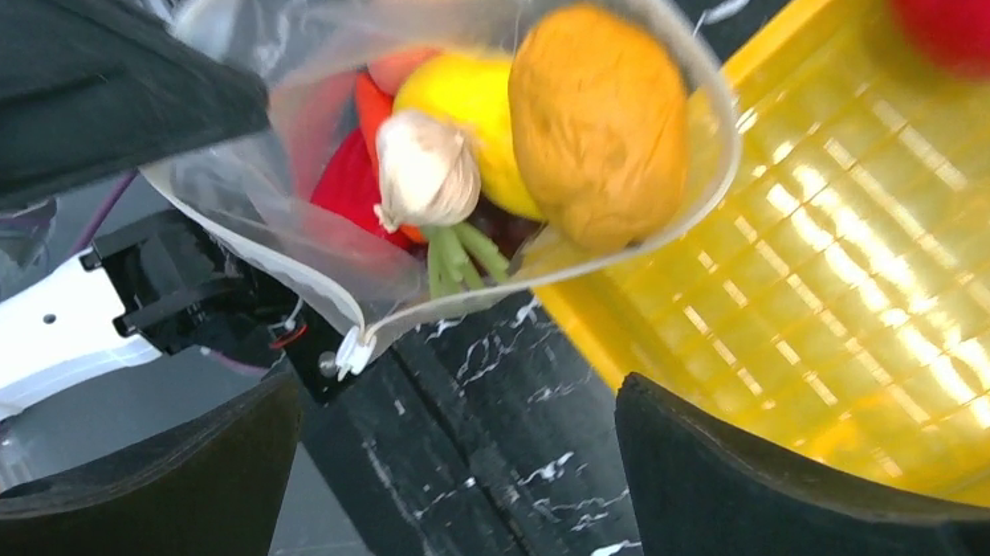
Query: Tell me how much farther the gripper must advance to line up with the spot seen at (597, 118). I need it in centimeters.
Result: 8.4
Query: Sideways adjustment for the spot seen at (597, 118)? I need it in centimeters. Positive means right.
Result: 5.2
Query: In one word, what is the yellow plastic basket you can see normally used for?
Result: Storage
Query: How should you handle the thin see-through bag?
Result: Grip its edge gently; avoid tearing it.
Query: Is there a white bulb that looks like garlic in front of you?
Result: Yes, a white garlic-like bulb is in view.
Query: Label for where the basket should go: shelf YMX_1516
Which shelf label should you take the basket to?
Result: The basket should go to shelf YMX_1516.
